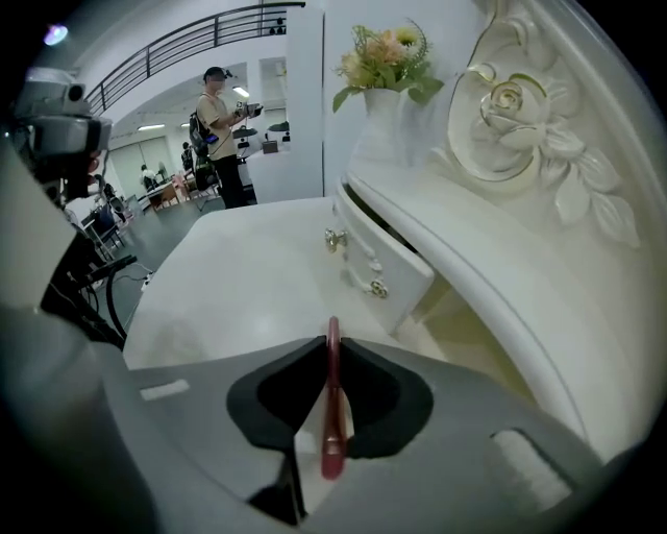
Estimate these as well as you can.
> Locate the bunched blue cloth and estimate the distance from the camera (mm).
I'd need a view that shows the bunched blue cloth, and this one doesn't.
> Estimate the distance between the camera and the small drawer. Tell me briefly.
That's 98 millimeters.
